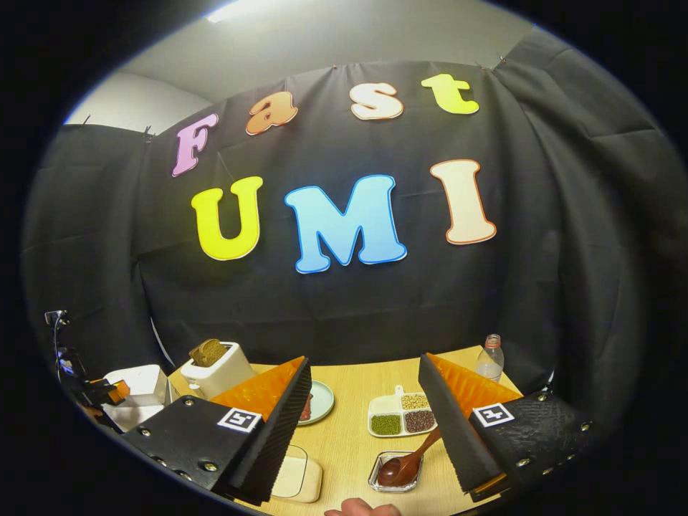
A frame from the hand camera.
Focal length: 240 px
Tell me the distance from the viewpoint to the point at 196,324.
0.76 m
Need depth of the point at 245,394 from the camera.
0.09 m
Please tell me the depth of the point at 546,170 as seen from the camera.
0.49 m
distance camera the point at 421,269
0.66 m
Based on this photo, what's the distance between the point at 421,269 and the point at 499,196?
0.38 m
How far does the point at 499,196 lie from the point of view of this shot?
0.59 m
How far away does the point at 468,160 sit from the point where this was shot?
0.60 m
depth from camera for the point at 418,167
0.64 m
